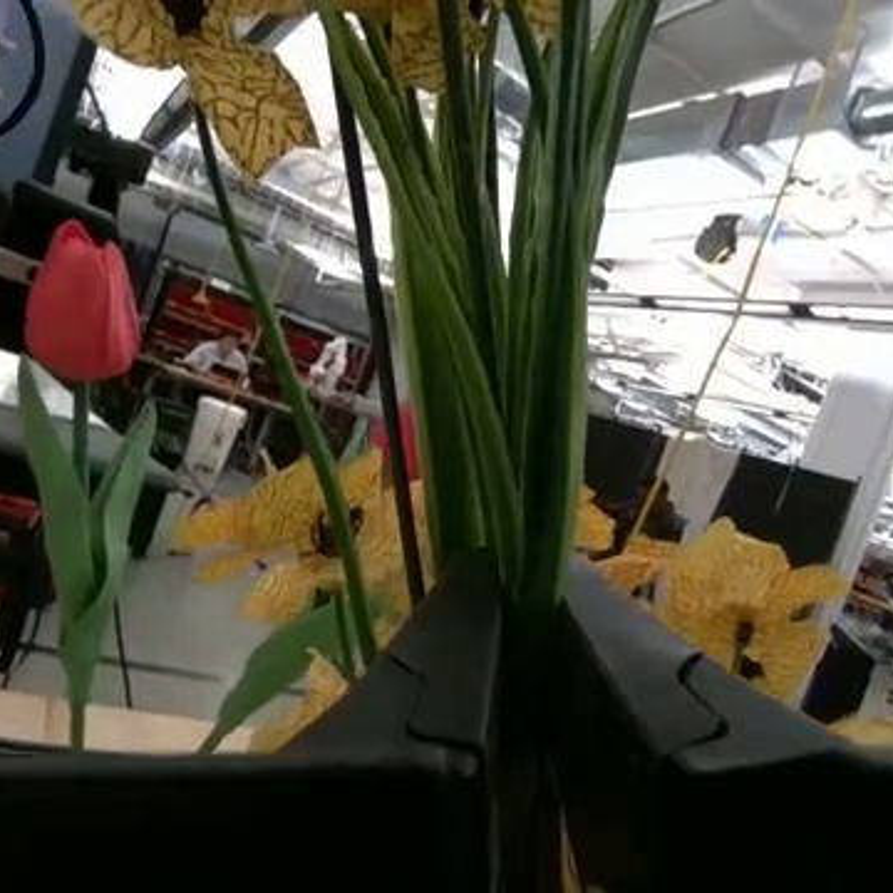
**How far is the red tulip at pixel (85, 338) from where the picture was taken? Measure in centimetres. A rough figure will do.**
25 centimetres

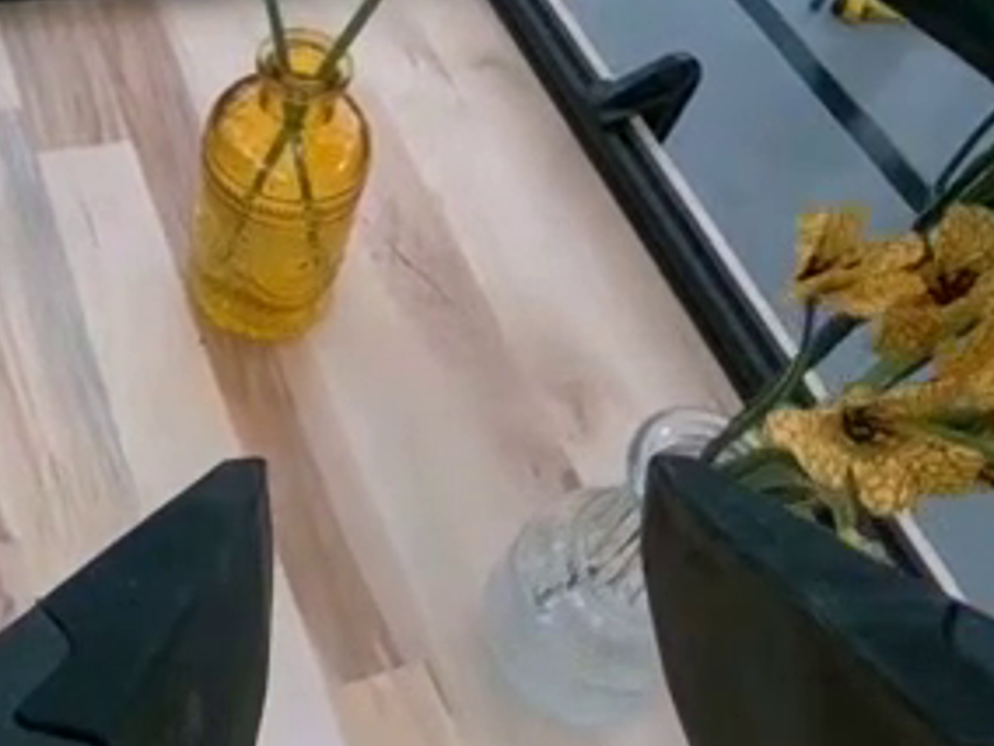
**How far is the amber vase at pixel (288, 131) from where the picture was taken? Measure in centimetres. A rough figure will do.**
42 centimetres

